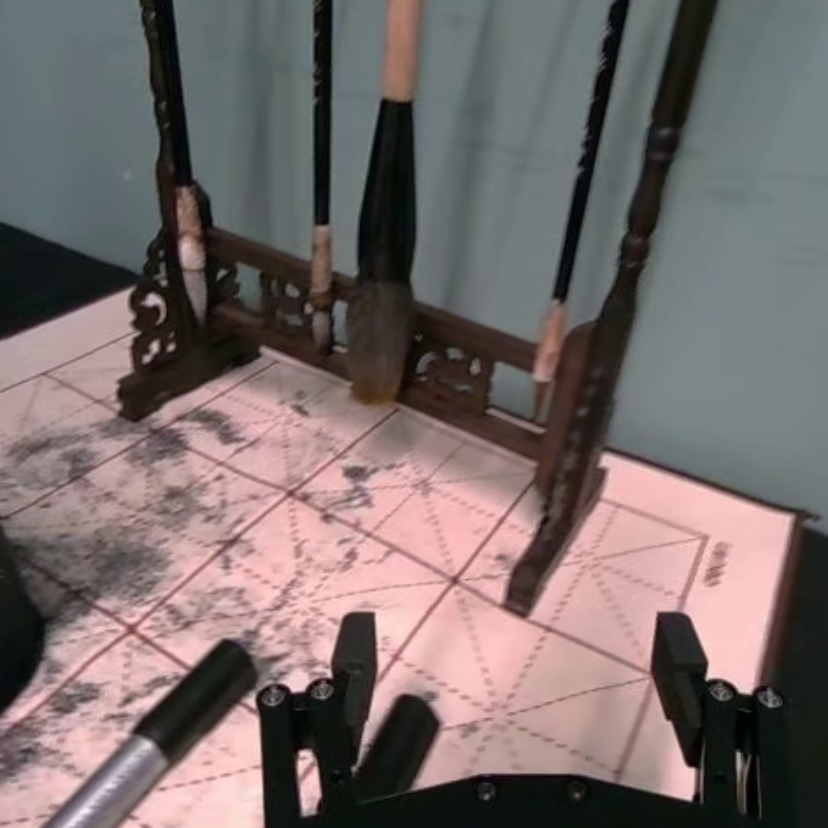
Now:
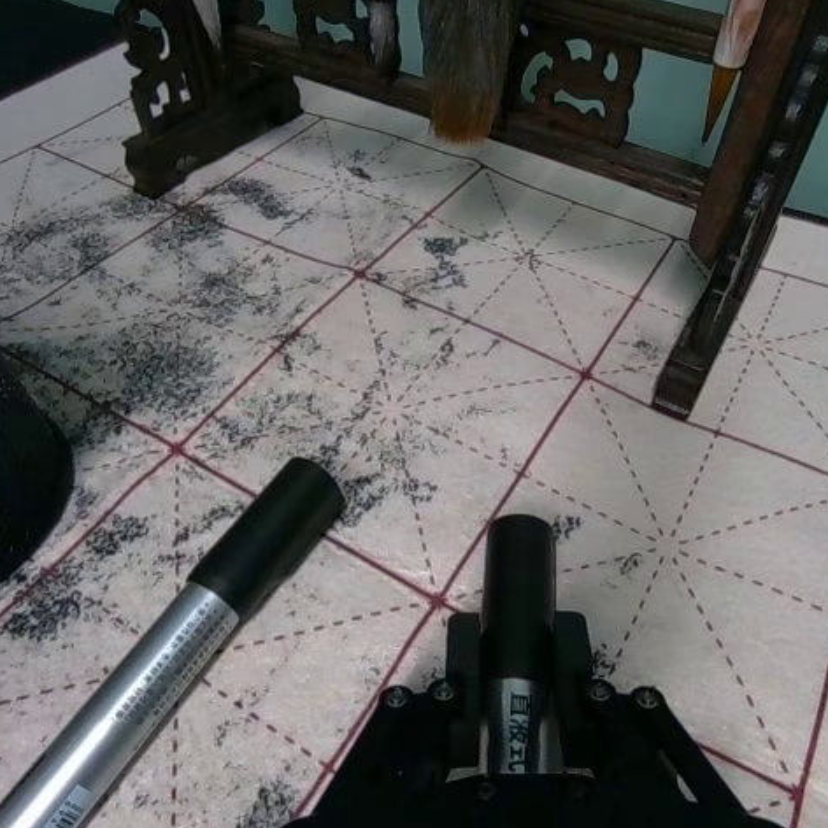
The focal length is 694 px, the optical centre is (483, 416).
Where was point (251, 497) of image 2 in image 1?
[185, 669]
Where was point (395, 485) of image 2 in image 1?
[298, 663]
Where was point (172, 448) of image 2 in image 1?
[128, 628]
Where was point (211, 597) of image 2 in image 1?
[147, 745]
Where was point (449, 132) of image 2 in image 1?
[363, 400]
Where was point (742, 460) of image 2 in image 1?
[564, 651]
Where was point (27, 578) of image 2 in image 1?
out of view
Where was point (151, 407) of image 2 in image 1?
[114, 595]
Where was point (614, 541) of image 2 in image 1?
[460, 711]
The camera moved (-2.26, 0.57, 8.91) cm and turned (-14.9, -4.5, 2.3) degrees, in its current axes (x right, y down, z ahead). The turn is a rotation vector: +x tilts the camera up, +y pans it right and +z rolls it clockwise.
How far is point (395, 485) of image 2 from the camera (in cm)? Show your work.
Match in image 1: (298, 663)
Lens distortion: small
Without the rotation = (298, 663) rotated by (14.9, 4.5, -2.3) degrees = (370, 476)
Parallax in x = 370 - 395 = -25 px
Pixels from centre = 370 - 483 = -113 px
Depth = (focal length × move right - pixels from centre × move ahead) / parallax = (694 × (-2.26) - (-113) × 8.91) / (-25) = (-1568.44 - (-1006.83)) / (-25) = -561.61 / (-25) = 22.5 cm
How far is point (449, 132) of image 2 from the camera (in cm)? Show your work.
Match in image 1: (363, 400)
Lens distortion: small
Without the rotation = (363, 400) rotated by (14.9, 4.5, -2.3) degrees = (411, 219)
Parallax in y = 219 - 132 = 87 px
Pixels from centre = 219 - 416 = -197 px
Depth = (focal length × move down - pixels from centre × move ahead) / parallax = (694 × 0.57 - (-197) × 8.91) / 87 = (395.58 - (-1755.27)) / 87 = 2150.85 / 87 = 24.7 cm
